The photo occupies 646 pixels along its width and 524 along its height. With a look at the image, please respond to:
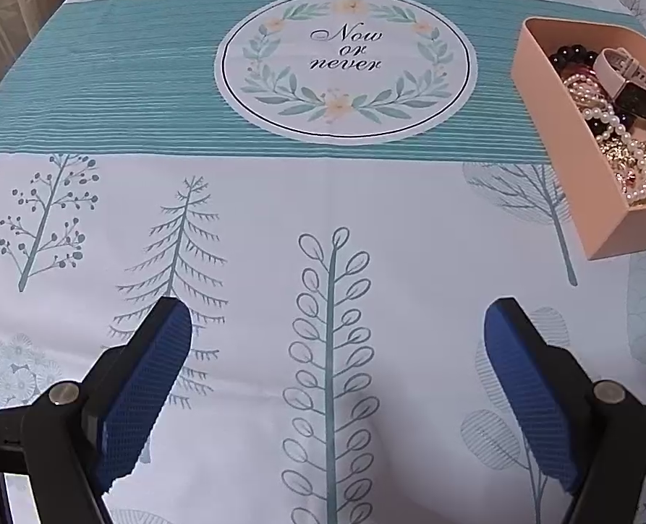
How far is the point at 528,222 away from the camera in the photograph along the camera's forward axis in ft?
0.777

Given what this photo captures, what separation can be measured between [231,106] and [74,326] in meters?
0.179

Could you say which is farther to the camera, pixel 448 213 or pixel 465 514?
pixel 448 213

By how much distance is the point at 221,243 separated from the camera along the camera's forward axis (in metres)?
0.239

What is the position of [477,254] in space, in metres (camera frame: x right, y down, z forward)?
(0.083, -0.002, 0.229)

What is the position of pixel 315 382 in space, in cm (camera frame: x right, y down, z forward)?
(-0.4, 5.6, 20.2)

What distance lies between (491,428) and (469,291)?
0.072m

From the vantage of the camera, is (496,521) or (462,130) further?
(462,130)

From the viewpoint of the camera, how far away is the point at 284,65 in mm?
309

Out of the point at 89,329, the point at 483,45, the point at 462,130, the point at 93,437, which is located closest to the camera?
the point at 93,437

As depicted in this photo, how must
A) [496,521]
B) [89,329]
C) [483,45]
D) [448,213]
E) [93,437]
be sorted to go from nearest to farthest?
[93,437]
[496,521]
[89,329]
[448,213]
[483,45]

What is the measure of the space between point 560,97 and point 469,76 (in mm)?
88

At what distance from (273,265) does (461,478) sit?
0.462ft

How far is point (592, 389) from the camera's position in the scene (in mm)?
76

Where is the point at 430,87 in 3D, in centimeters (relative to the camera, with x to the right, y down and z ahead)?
(7.7, -12.3, 29.3)

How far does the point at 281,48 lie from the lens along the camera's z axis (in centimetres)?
31.9

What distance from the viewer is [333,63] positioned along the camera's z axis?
0.309 meters

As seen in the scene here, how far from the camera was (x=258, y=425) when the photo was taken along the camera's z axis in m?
0.193

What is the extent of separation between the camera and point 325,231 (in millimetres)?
240

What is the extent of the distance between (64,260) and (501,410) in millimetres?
250

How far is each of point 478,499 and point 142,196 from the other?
0.246 metres

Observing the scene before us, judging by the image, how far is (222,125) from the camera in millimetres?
281

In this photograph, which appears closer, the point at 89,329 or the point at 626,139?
the point at 89,329
